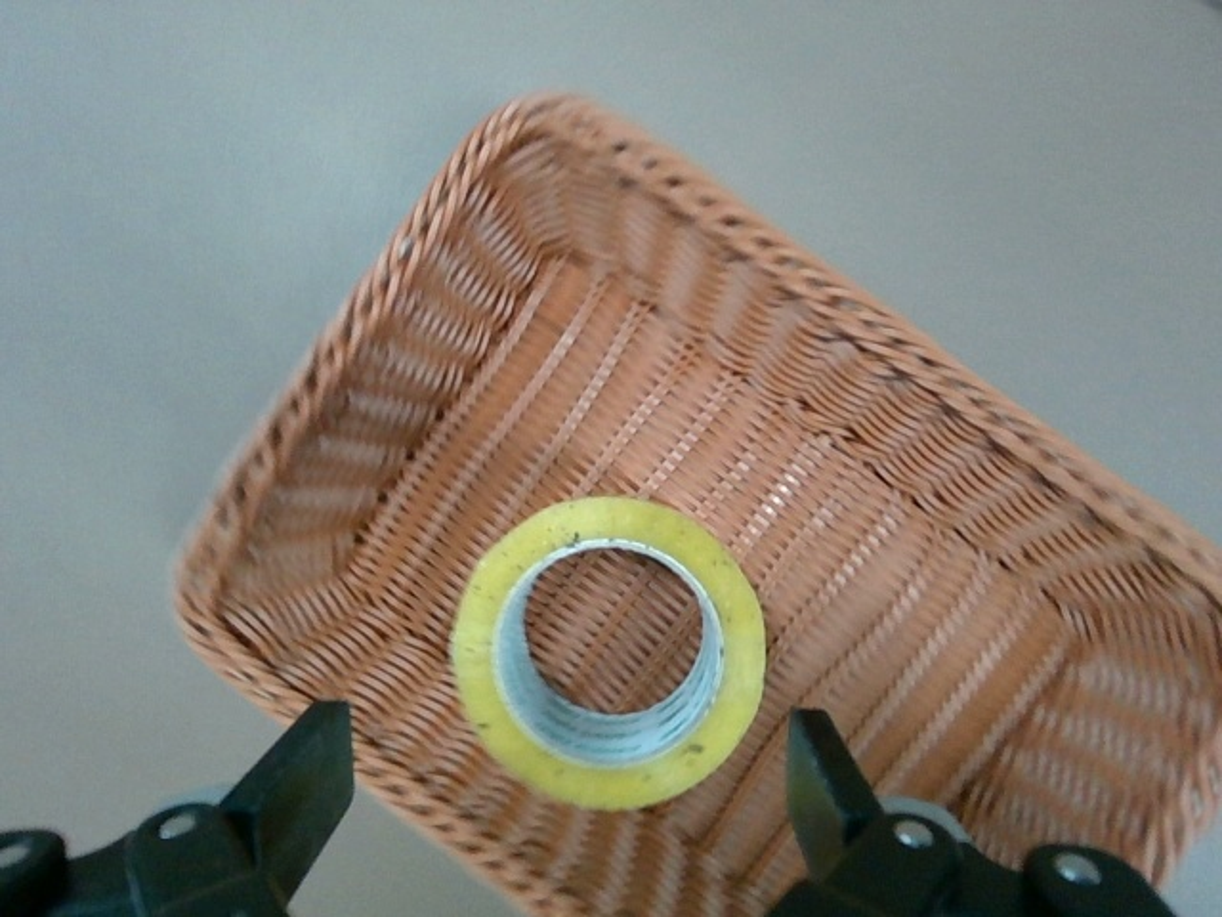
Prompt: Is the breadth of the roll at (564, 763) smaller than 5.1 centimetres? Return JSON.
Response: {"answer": false}

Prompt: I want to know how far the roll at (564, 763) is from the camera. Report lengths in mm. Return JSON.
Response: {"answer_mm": 266}

